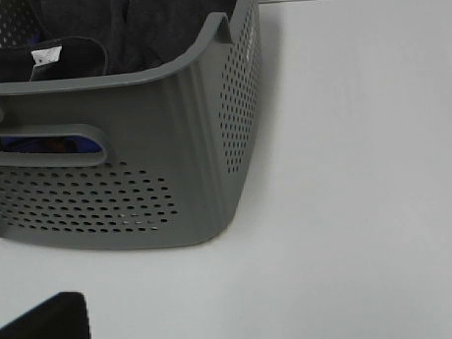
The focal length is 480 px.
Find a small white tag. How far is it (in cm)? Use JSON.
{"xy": [46, 56], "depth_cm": 40.6}
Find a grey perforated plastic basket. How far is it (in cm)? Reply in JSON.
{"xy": [171, 126], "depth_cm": 31.4}
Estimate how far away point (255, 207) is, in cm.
46.0
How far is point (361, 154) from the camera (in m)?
0.50
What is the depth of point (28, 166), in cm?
32.9
